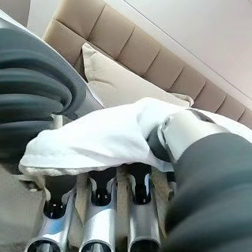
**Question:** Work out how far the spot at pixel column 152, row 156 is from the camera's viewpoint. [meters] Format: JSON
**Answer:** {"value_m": 0.091}

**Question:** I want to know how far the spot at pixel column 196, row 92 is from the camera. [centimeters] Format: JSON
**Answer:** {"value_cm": 150.0}

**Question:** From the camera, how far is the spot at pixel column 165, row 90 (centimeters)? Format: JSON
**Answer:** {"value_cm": 144.6}

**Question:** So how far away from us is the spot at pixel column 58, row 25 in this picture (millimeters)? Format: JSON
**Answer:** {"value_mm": 1210}

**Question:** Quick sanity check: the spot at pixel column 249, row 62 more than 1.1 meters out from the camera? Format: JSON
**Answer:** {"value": true}

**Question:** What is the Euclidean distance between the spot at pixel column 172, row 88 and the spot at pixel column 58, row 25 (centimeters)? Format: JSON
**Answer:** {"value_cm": 69.6}

